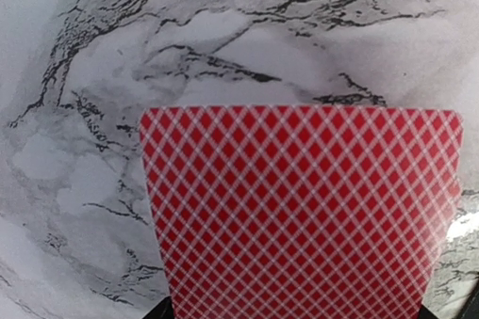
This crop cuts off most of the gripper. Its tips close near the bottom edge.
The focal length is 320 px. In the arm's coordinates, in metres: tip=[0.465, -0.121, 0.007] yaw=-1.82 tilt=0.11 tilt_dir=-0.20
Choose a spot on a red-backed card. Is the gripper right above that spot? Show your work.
Red-backed card: at (303, 217)
Going straight down, the gripper lands at: (288, 314)
Gap right in the picture ~ 0.004 m
Gap up in the picture ~ 0.046 m
Picture right, in the arm's axes = (cos(yaw), sin(yaw)) = (cos(-1.82), sin(-1.82)) = (-0.247, -0.969)
Picture up, in the arm's axes = (-sin(yaw), cos(yaw)) = (0.969, -0.247)
Move = gap right * picture right + gap up * picture up = 0.004 * (-0.247, -0.969) + 0.046 * (0.969, -0.247) = (0.044, -0.015) m
New position = tip + move = (0.465, -0.121) + (0.044, -0.015) = (0.509, -0.136) m
Length of the move = sqrt(0.044**2 + (-0.015)**2) = 0.046 m
Lined up (within 0.02 m)? 0.046 >= 0.02, so no
